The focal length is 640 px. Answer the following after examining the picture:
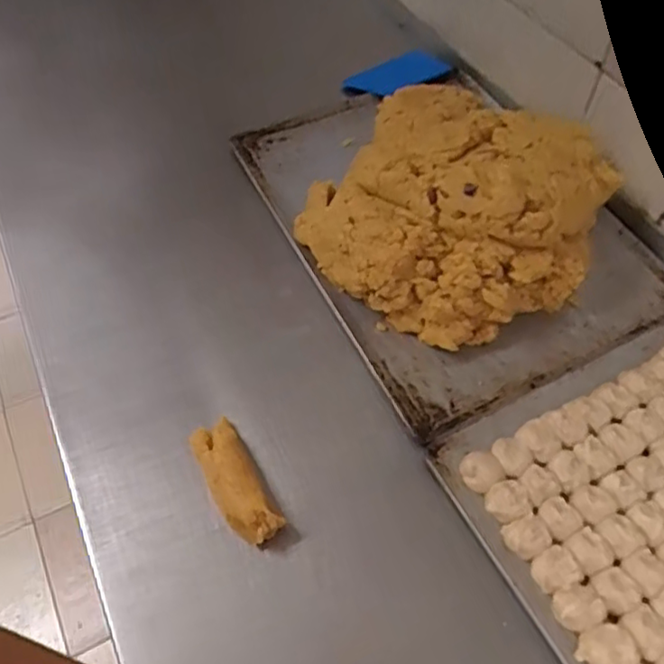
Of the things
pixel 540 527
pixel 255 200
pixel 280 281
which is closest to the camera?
pixel 540 527

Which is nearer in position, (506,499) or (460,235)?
(506,499)

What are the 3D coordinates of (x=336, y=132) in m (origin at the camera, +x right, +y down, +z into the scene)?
(0.005, -0.256, 0.816)

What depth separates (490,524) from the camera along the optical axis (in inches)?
19.67

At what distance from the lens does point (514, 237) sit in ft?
1.913

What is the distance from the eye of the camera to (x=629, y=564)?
467 mm

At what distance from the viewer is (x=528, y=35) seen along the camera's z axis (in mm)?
802

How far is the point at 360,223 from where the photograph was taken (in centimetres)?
61.4

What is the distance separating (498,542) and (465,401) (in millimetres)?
127

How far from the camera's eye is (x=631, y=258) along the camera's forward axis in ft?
2.262

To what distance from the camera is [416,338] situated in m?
0.611

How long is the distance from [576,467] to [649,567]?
3.37 inches

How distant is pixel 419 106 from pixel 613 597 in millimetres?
517

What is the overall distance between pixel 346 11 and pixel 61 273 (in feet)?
2.148

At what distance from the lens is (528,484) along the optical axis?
0.504 m

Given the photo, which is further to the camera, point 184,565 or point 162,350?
point 162,350

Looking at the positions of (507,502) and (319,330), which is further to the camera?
(319,330)

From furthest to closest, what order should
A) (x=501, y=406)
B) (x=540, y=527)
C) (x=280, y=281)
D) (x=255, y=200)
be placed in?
(x=255, y=200)
(x=280, y=281)
(x=501, y=406)
(x=540, y=527)

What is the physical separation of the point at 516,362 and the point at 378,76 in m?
0.463

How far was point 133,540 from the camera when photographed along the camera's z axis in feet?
1.654

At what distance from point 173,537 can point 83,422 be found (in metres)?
0.141

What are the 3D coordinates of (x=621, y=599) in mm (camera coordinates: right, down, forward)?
(205, 190, 453)

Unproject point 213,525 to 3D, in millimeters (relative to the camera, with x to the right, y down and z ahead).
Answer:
(-94, 154, 506)
